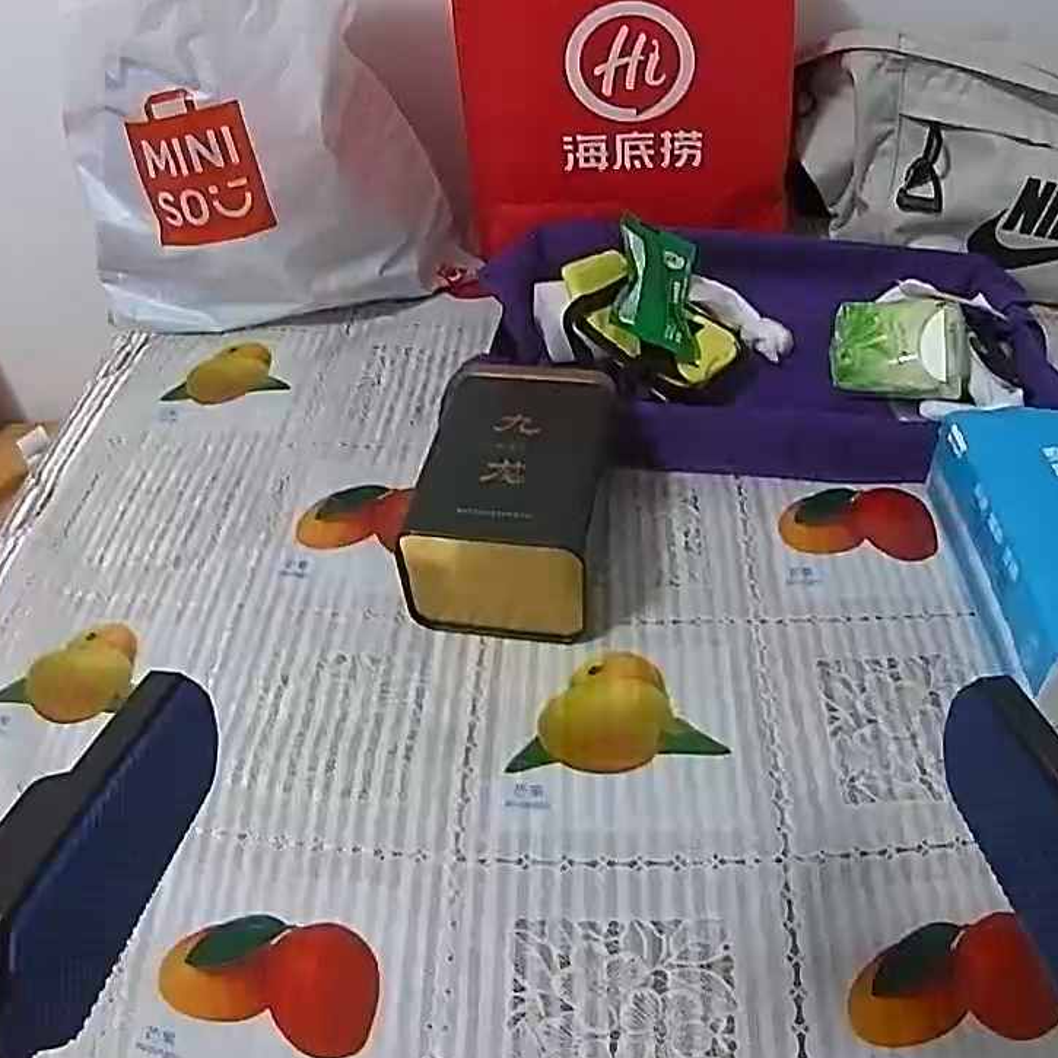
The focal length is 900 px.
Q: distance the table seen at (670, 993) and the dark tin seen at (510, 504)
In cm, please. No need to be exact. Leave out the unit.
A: 20
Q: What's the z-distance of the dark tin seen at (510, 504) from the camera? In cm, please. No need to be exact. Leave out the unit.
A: 37
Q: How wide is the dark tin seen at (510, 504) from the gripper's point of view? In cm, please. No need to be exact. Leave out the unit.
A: 8
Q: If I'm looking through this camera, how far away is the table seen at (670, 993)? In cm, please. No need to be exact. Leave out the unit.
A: 26
